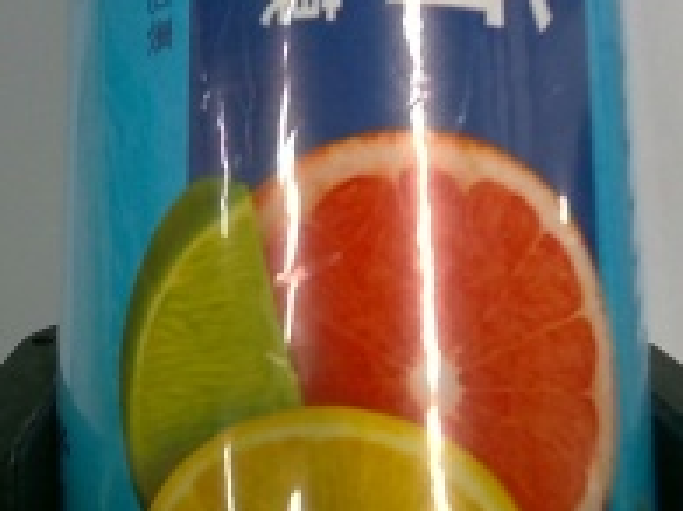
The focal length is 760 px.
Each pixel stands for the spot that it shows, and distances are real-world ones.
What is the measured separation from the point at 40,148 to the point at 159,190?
0.165 m

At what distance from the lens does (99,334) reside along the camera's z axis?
6.3 centimetres

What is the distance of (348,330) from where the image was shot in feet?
0.191

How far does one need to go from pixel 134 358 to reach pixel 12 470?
15 mm

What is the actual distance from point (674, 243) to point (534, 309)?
22.7 centimetres

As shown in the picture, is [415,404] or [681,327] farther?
[681,327]

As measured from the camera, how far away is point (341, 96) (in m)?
0.062

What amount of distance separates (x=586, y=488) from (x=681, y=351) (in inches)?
8.73

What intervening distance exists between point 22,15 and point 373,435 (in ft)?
0.655

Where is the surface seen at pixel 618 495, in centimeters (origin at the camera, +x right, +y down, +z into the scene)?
(2.3, 2.0, 6.5)

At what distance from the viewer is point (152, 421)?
0.059 m

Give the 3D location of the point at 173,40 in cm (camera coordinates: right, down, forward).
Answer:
(-1.4, -1.8, 6.4)

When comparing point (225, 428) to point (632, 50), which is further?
point (632, 50)

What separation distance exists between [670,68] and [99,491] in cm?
26.4

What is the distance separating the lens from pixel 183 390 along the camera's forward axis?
5.9 cm

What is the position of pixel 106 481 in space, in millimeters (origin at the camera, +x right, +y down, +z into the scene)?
(-20, 19, 61)

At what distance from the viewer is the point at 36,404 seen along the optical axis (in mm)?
71

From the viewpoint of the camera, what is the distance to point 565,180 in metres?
0.066

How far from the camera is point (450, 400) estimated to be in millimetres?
58

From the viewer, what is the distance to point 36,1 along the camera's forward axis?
215 mm
